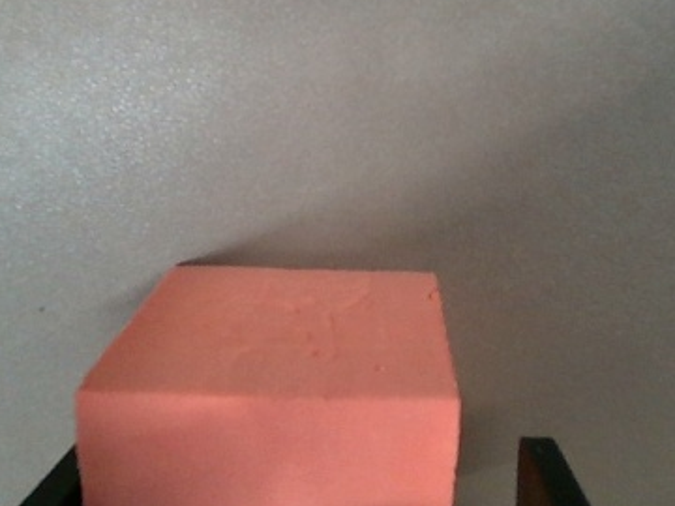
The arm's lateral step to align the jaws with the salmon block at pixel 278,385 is 0.4 cm to the left.
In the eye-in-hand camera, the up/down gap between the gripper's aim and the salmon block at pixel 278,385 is 3.6 cm up.
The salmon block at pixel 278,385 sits 12.1 cm from the camera.
